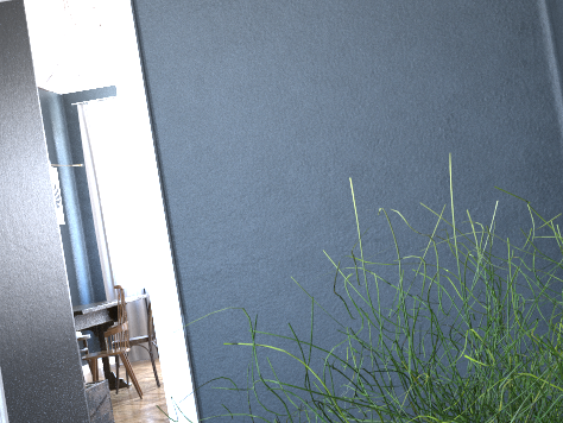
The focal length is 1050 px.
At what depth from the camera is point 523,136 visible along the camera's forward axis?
3392 millimetres

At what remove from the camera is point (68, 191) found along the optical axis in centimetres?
1138

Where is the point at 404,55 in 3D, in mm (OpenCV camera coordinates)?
(406, -518, 3456)

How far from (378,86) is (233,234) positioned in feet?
2.26

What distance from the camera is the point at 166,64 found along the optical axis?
3577mm

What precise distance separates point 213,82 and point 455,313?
3.64 ft

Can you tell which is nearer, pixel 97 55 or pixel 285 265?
pixel 285 265

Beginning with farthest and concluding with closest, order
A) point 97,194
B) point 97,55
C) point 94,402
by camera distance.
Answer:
1. point 97,194
2. point 97,55
3. point 94,402

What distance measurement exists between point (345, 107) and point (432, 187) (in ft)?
1.29

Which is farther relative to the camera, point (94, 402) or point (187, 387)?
point (94, 402)

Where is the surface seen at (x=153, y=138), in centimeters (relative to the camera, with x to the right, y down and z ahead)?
(-42, -24, 357)

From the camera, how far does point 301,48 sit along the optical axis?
3.51 m

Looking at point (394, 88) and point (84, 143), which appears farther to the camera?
point (84, 143)

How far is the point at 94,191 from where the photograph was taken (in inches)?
449

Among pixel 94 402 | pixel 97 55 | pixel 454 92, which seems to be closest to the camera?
pixel 454 92

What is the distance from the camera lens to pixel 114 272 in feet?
37.4

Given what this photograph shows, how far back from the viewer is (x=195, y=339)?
3554mm

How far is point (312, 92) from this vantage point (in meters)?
3.50

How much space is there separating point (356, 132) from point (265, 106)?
1.04ft

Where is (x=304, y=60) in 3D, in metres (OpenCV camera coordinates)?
(0.08, -0.50, 3.51)

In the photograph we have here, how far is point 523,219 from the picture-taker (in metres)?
3.39

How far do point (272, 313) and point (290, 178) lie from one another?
45 centimetres

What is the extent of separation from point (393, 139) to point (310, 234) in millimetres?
418
